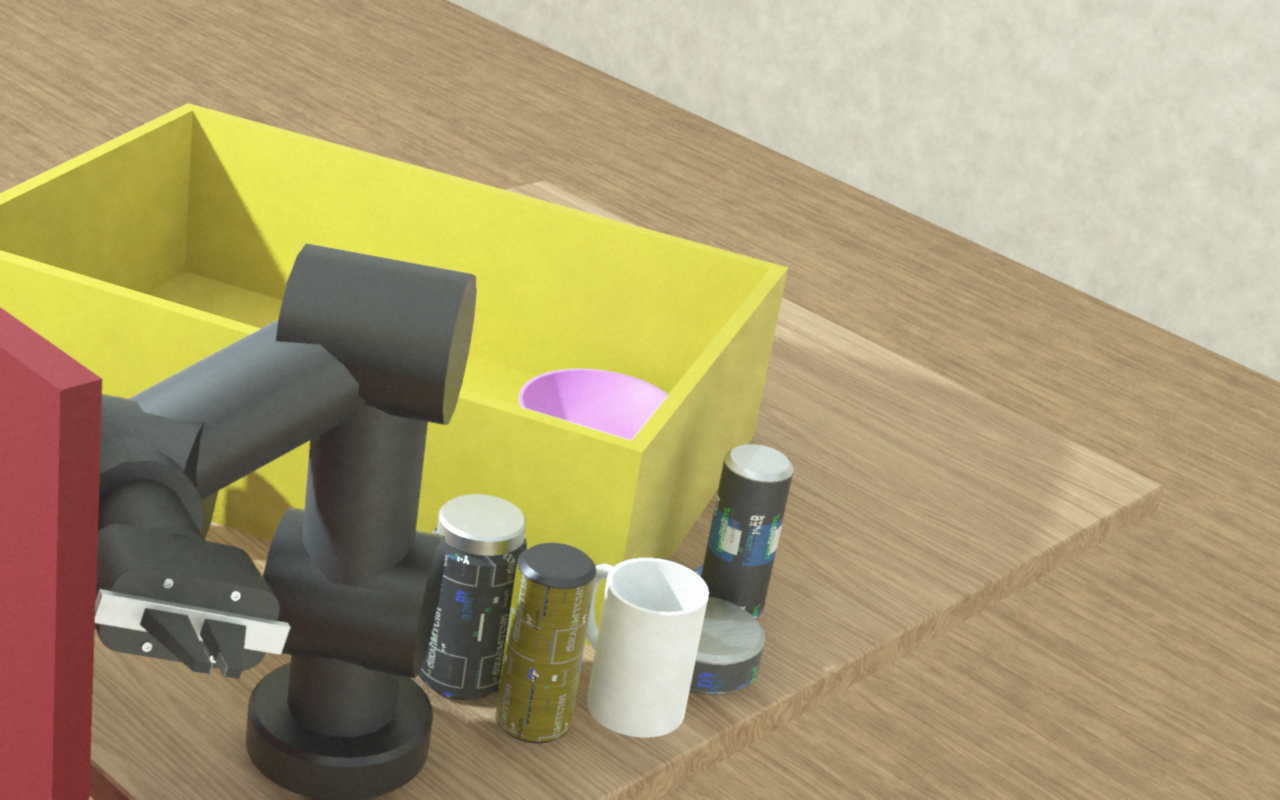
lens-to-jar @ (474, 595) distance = 1.31 m.
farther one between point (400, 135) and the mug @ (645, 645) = Point (400, 135).
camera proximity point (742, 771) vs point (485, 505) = Point (485, 505).
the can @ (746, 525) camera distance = 1.46 m.
